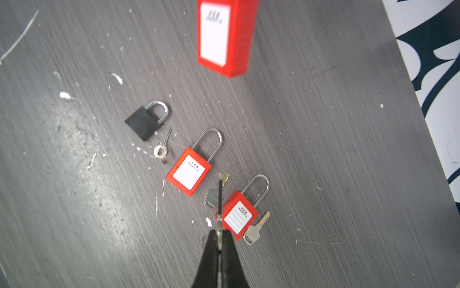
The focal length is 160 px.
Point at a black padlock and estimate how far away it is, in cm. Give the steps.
Pixel: (142, 122)
Endpoints: (134, 131), (164, 102)
Size in the image = √((164 - 134)² + (131 - 102)²) = 42 px
True size ≈ 5.1 cm
Depth = focal length · true size / size in the image = 160 · 5.1 / 42 = 19.4 cm
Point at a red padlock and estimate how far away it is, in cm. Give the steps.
Pixel: (190, 169)
Endpoints: (178, 187), (219, 131)
Size in the image = √((219 - 178)² + (187 - 131)²) = 69 px
True size ≈ 9.1 cm
Depth = focal length · true size / size in the image = 160 · 9.1 / 69 = 21.1 cm
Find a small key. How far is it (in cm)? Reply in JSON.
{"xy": [251, 236], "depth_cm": 23.4}
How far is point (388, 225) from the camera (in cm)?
30.5
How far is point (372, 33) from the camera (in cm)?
32.6
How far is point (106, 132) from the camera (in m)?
0.200
